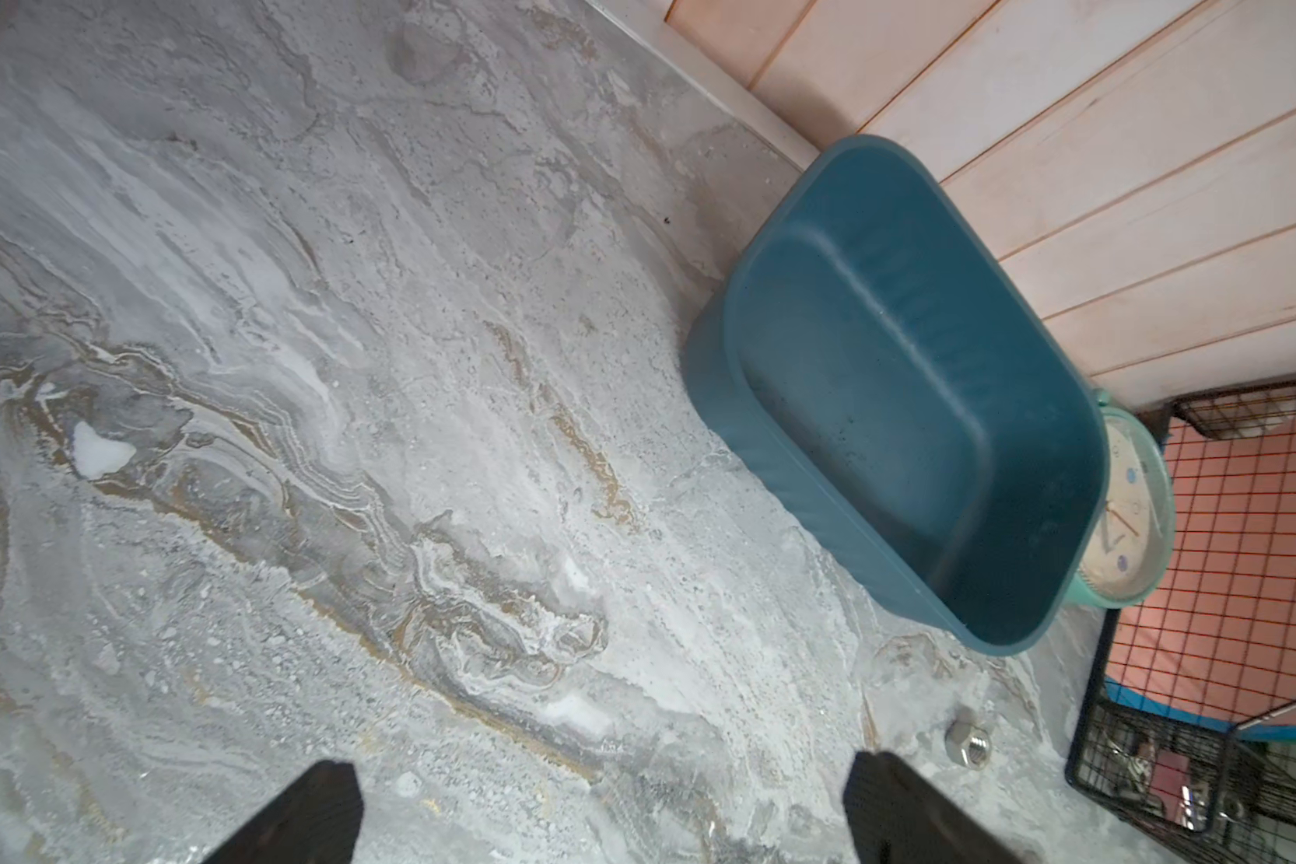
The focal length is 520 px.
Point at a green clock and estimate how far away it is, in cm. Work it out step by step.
Position in the image: (1127, 552)
Edges: (1114, 608), (1142, 425)
Apparent size = sqrt((1142 - 1114)**2 + (608 - 425)**2) = 185 px
True size ~ 11.9 cm
Depth = focal length * true size / apparent size = 520 * 11.9 / 185 = 33.4 cm
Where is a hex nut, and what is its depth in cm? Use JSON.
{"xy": [967, 740], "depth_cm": 32.1}
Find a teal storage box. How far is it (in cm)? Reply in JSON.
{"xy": [878, 374], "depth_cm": 33.2}
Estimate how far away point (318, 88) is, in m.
0.240
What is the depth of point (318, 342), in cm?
23.3
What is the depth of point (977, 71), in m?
0.282
